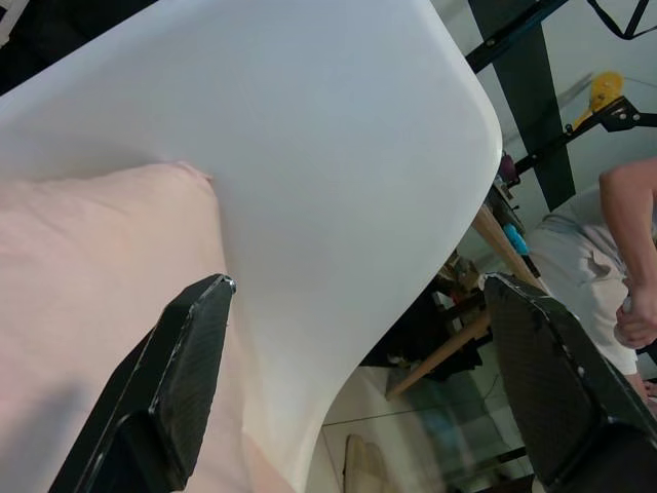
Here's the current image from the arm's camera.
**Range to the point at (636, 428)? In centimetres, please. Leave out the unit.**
6.4

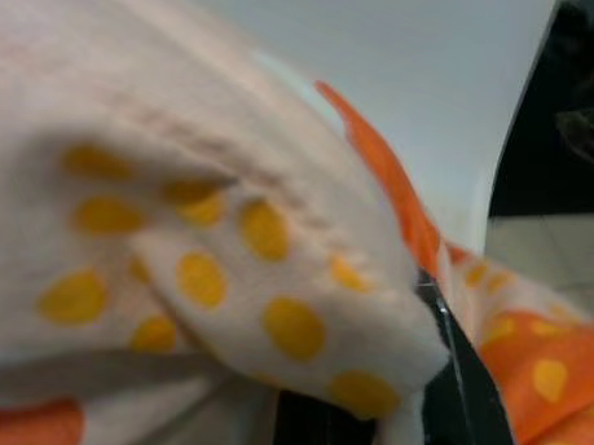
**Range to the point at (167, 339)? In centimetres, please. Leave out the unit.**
6.8

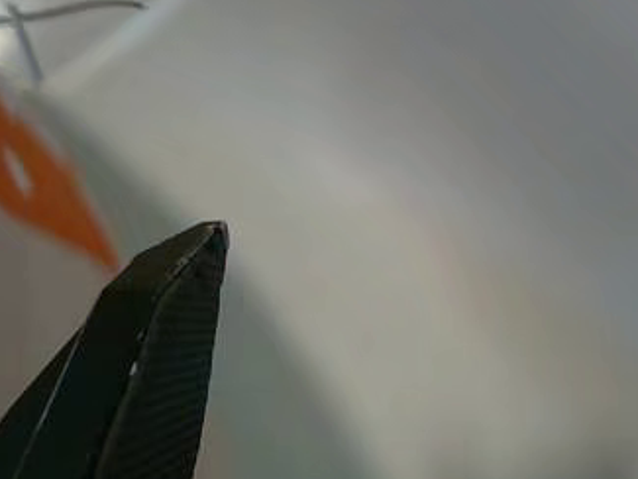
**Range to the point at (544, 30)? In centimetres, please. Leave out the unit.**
36.9

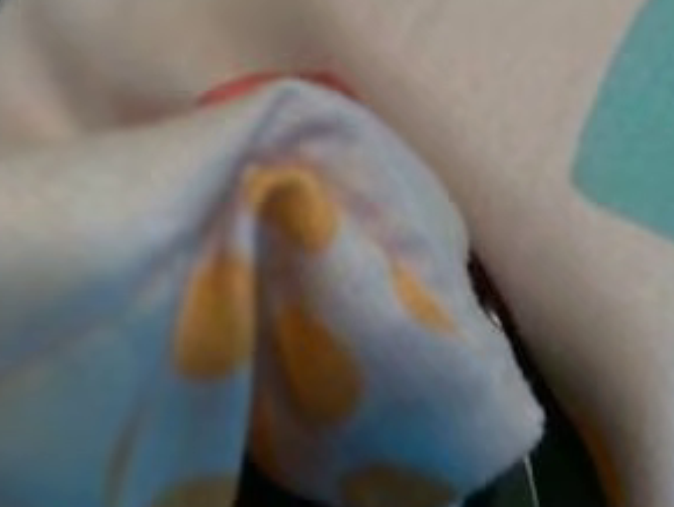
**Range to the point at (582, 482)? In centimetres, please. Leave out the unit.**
7.2

